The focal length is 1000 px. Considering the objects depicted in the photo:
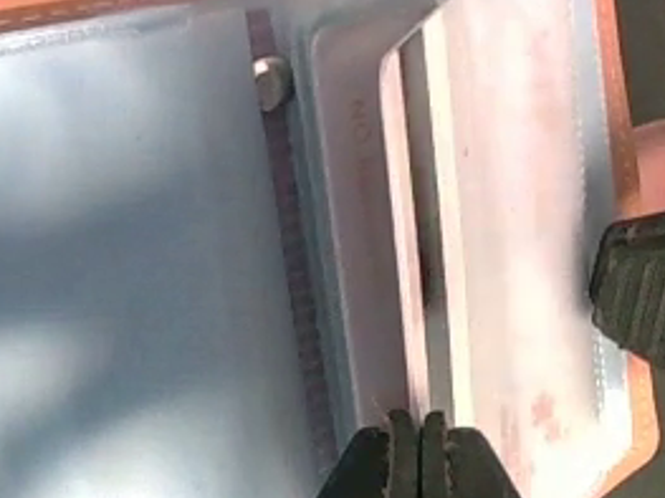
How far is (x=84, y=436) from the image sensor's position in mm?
112

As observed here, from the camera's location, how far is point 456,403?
5.35 inches

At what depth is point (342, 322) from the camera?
0.421 feet

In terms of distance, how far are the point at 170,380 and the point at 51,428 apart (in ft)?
0.048

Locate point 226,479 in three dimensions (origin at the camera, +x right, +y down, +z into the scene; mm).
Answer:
(-13, 27, 126)

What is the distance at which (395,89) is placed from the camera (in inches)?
4.77

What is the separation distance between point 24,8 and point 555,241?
8.6 cm

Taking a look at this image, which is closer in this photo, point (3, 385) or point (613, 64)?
point (3, 385)

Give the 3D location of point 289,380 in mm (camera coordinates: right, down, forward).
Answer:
(-5, 16, 131)

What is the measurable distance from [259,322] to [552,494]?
64 millimetres

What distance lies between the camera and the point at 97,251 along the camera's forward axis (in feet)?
0.362

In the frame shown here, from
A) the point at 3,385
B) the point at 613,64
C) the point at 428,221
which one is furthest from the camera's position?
the point at 613,64

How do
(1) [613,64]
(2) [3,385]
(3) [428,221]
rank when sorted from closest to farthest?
(2) [3,385], (3) [428,221], (1) [613,64]

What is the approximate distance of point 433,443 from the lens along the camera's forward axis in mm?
88

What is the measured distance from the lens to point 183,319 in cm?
11.9

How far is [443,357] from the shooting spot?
13.4 centimetres

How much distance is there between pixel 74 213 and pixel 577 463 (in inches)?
3.85

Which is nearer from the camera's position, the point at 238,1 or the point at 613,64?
the point at 238,1

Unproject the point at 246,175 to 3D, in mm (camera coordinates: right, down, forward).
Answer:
(-10, -9, 122)

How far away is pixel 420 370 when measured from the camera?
0.419ft

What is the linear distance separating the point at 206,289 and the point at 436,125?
35 millimetres

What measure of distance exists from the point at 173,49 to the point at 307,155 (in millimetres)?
22
